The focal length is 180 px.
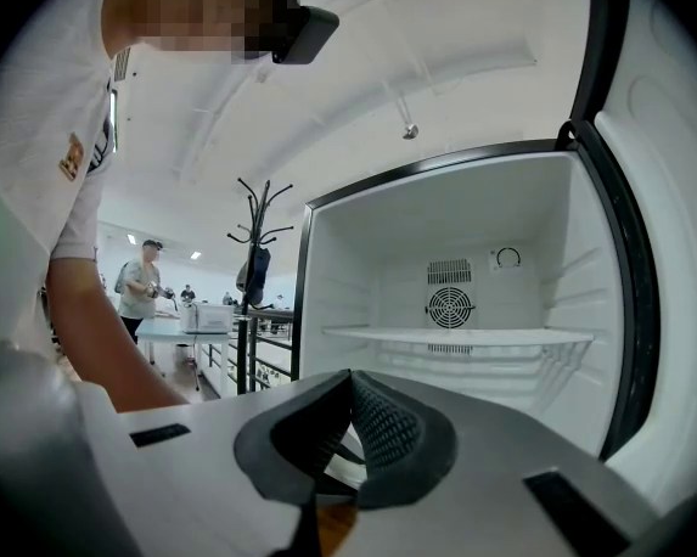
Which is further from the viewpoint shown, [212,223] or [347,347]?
[212,223]

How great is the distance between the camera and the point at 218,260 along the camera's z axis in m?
5.665

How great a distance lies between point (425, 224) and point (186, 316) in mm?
1974

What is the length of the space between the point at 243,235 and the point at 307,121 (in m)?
4.060

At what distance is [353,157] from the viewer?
3180mm

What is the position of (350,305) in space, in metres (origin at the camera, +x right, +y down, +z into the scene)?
(0.005, 0.062, 0.410)

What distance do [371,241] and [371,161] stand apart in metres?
3.636

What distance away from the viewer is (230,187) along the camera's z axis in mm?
3820

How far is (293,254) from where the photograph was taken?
6121mm

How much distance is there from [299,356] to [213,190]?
17.448 feet

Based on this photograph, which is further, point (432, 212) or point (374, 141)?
point (374, 141)

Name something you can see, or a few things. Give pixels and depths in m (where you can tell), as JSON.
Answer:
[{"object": "white fridge", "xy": [384, 281], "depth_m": 0.472}, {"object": "fan", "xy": [449, 307], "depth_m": 0.371}, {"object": "shelf", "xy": [457, 335]}]

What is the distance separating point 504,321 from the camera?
0.293m

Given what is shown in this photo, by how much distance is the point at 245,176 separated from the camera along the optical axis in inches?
140.58

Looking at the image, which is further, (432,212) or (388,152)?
(388,152)

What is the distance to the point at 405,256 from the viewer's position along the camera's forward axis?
1.460ft

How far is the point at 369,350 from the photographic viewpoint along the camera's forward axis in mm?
444

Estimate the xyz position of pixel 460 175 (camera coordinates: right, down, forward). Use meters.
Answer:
(0.149, -0.137, 0.204)
